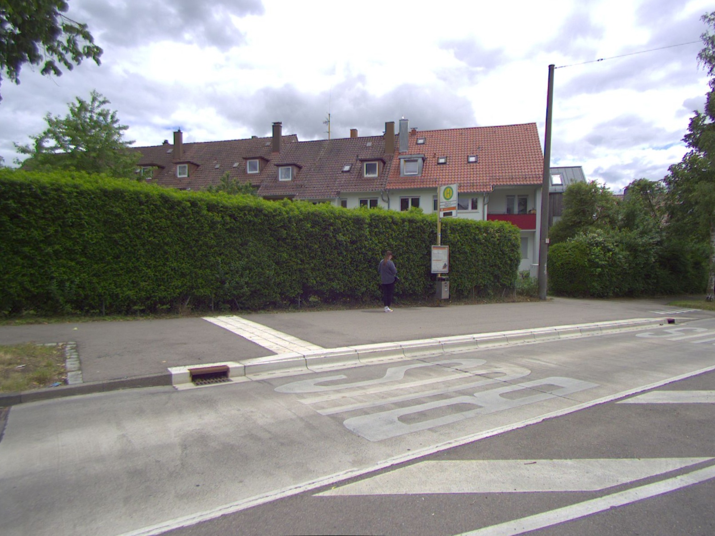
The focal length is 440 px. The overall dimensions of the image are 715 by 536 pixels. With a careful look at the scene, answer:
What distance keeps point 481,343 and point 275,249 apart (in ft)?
19.1

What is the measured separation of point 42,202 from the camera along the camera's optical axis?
8.74 metres

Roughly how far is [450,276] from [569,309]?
397 cm

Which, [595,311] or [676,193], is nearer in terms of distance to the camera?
[595,311]

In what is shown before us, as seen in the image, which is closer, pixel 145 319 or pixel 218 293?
pixel 145 319

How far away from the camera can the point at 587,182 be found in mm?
22887

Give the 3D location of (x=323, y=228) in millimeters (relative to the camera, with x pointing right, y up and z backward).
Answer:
(-986, 1089, -12649)

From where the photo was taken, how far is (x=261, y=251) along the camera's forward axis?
11593 millimetres

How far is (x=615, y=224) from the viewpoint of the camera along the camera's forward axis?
2400cm

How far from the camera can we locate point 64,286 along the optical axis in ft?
29.7

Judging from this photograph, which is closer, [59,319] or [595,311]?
[59,319]

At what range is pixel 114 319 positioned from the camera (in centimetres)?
907

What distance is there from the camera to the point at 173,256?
1037cm

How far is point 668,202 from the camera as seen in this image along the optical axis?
83.5ft

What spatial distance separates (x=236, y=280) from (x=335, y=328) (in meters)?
3.63

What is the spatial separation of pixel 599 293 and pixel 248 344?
2030 cm

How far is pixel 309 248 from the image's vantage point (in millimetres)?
12461

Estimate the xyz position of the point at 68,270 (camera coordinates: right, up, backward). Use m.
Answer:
(-6.15, -0.06, -9.08)

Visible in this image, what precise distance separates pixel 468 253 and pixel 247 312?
29.4ft

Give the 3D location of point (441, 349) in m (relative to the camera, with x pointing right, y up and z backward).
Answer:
(1.58, -1.48, -8.41)

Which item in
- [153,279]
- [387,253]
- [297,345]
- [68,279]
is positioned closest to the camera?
[297,345]

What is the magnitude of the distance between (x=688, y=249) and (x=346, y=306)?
94.0ft

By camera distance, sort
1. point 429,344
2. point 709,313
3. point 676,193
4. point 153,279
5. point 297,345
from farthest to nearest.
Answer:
point 676,193 → point 709,313 → point 153,279 → point 429,344 → point 297,345
